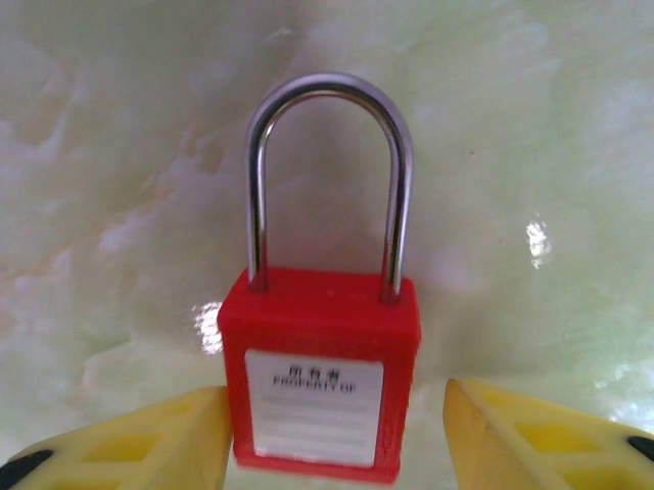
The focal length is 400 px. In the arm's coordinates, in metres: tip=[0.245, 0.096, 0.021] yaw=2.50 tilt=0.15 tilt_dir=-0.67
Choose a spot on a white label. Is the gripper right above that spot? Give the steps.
White label: at (314, 405)
Where the gripper would land: (337, 401)
Offset right in the picture ≈ -0.003 m
Offset up in the picture ≈ 0.008 m
Picture right, in the arm's axes = (cos(yaw), sin(yaw)) = (cos(2.50), sin(2.50)) = (-0.801, 0.598)
Picture up, in the arm's axes = (-sin(yaw), cos(yaw)) = (-0.598, -0.801)
Move = offset right · picture right + offset up · picture up = -0.003 · (-0.801, 0.598) + 0.008 · (-0.598, -0.801) = (-0.002, -0.008) m
Target = tip + move = (0.245, 0.096) + (-0.002, -0.008) = (0.243, 0.088) m
Distance to move = √((-0.002)² + (-0.008)²) = 0.008 m
Lined up (within 0.02 m)? 0.008 < 0.02, so yes
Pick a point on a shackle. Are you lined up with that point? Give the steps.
Shackle: at (348, 87)
Where the gripper would land: (337, 401)
Offset right in the picture ≈ 0.003 m
Offset up in the picture ≈ 0.068 m
Picture right, in the arm's axes = (cos(yaw), sin(yaw)) = (cos(2.50), sin(2.50)) = (-0.801, 0.598)
Picture up, in the arm's axes = (-sin(yaw), cos(yaw)) = (-0.598, -0.801)
Move = offset right · picture right + offset up · picture up = 0.003 · (-0.801, 0.598) + 0.068 · (-0.598, -0.801) = (-0.043, -0.053) m
Target = tip + move = (0.245, 0.096) + (-0.043, -0.053) = (0.202, 0.043) m
Distance to move = √((-0.043)² + (-0.053)²) = 0.068 m
Lined up (within 0.02 m)? 0.068 ≥ 0.02, so no
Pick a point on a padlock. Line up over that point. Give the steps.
Padlock: at (321, 346)
Where the gripper would land: (337, 401)
Offset right in the picture ≈ -0.001 m
Offset up in the picture ≈ 0.023 m
Picture right, in the arm's axes = (cos(yaw), sin(yaw)) = (cos(2.50), sin(2.50)) = (-0.801, 0.598)
Picture up, in the arm's axes = (-sin(yaw), cos(yaw)) = (-0.598, -0.801)
Move = offset right · picture right + offset up · picture up = -0.001 · (-0.801, 0.598) + 0.023 · (-0.598, -0.801) = (-0.013, -0.019) m
Target = tip + move = (0.245, 0.096) + (-0.013, -0.019) = (0.232, 0.077) m
Distance to move = √((-0.013)² + (-0.019)²) = 0.023 m
Lined up to begin with (within 0.02 m)? 0.023 ≥ 0.02, so no
